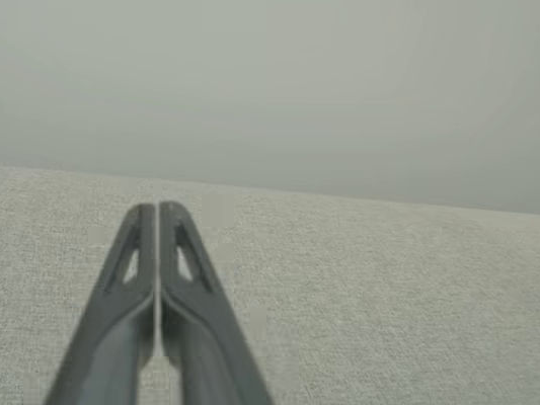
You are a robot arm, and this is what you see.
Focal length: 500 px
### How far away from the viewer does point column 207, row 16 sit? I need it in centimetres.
approx. 59.8 cm

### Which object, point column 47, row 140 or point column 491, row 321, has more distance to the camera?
point column 47, row 140

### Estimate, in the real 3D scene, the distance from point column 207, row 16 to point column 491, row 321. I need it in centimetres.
approx. 43.6 cm

